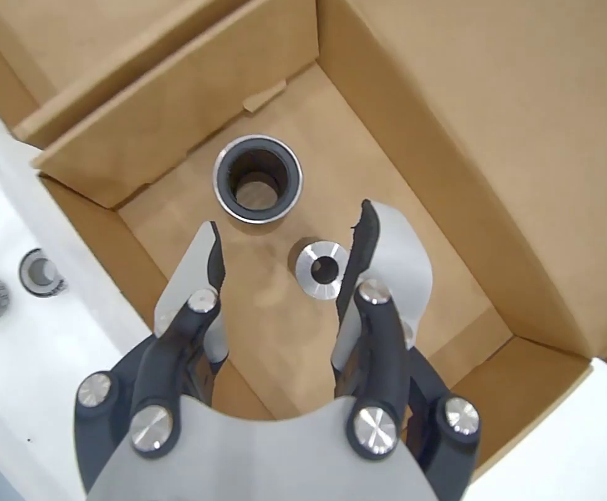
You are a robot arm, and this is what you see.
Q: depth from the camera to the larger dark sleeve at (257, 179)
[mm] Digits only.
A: 225
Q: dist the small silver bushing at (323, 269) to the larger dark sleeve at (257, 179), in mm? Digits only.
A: 87
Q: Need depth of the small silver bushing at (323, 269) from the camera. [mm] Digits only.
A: 195
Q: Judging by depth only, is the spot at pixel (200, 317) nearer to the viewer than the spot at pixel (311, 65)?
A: yes
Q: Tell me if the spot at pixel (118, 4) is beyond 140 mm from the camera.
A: yes
